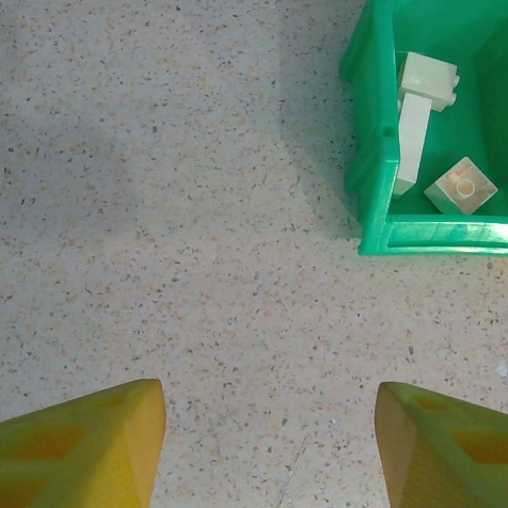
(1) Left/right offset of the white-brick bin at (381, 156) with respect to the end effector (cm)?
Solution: 6.0 centimeters right
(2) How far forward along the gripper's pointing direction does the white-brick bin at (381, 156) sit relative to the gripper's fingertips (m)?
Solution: around 0.158 meters
